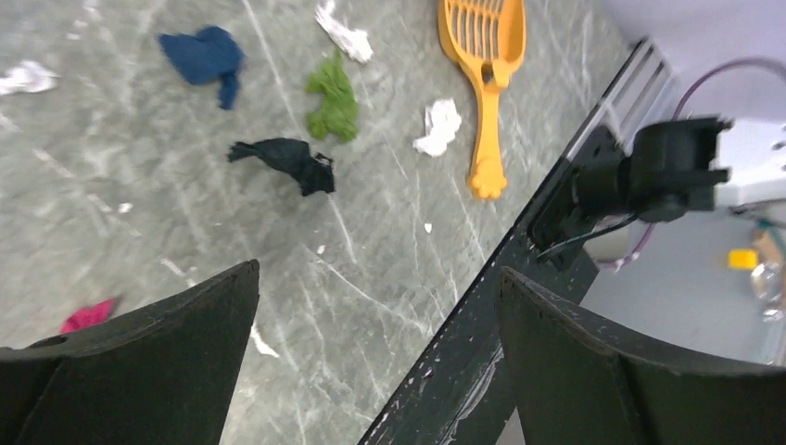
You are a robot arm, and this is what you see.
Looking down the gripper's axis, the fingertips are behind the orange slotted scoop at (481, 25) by 363 millimeters.
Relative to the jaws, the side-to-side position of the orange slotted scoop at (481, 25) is 100 millimeters to the right.
